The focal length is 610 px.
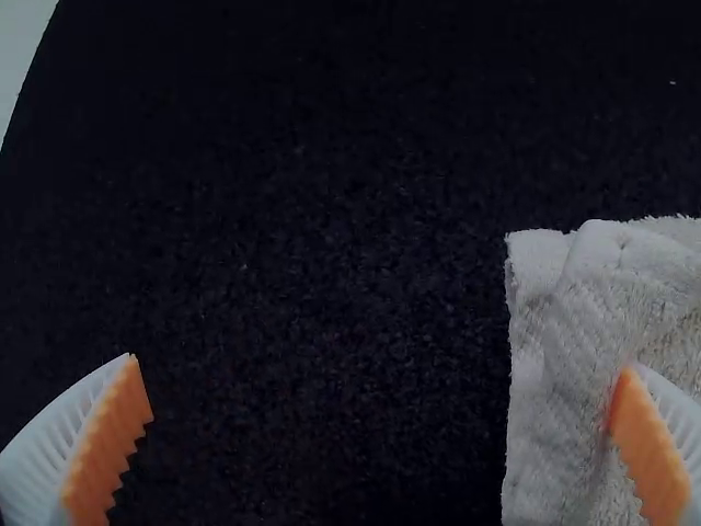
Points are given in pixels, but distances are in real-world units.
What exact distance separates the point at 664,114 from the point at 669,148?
1.6cm

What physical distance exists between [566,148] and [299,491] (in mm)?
139

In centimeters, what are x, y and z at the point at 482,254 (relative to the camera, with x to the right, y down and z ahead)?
(3.1, -0.6, 18.3)

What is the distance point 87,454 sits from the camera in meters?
0.09

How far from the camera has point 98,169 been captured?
0.23m

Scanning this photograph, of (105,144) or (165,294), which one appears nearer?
(165,294)

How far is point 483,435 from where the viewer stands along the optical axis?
16.0 cm

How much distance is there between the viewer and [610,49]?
0.21 m

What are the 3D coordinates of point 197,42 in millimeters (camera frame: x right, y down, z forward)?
(-87, -109, 253)

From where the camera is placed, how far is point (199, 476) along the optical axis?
168 millimetres

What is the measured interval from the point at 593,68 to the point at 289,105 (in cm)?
11.8

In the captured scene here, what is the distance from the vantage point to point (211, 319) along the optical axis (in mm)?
190

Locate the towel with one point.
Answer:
(559, 329)

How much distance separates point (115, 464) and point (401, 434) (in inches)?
3.34

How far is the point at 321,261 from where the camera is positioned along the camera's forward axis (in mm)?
192

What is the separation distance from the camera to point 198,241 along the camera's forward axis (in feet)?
0.67

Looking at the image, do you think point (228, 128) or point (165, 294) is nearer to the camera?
point (165, 294)

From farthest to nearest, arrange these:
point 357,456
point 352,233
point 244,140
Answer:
point 244,140 > point 352,233 > point 357,456
